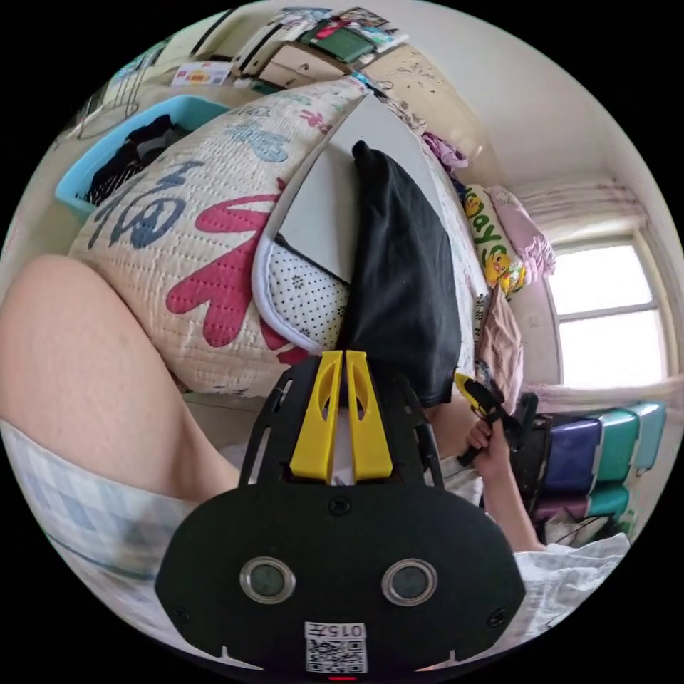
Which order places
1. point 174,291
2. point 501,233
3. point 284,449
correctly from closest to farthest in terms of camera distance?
point 284,449
point 174,291
point 501,233

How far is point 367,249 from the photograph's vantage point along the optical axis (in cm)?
20.0

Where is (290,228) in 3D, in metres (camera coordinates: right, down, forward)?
(-0.048, -0.108, 0.155)

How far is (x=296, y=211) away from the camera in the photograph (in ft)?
0.526

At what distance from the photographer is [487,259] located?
46.07 inches

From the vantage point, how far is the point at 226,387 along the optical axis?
0.639ft

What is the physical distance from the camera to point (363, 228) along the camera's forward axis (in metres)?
0.210

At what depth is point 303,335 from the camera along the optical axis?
0.178 m

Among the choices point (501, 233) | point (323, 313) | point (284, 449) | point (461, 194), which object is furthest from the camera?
point (461, 194)

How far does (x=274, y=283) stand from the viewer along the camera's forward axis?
5.73 inches

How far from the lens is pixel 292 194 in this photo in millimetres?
166

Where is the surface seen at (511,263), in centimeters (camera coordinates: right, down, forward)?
(119.8, -61.6, 104.2)

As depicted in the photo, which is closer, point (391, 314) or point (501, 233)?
point (391, 314)

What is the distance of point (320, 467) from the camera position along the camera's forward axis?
0.061 metres

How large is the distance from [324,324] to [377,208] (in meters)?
0.164

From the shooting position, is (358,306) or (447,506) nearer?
(447,506)

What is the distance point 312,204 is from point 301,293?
104mm

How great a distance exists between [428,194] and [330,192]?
0.562m

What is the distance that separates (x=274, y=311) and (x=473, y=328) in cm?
73.8

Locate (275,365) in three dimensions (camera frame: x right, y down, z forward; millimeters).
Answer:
(-69, 15, 192)

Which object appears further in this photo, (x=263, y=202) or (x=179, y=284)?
(x=263, y=202)

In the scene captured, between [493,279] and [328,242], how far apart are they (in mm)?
1608

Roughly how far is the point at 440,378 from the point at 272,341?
0.283 m
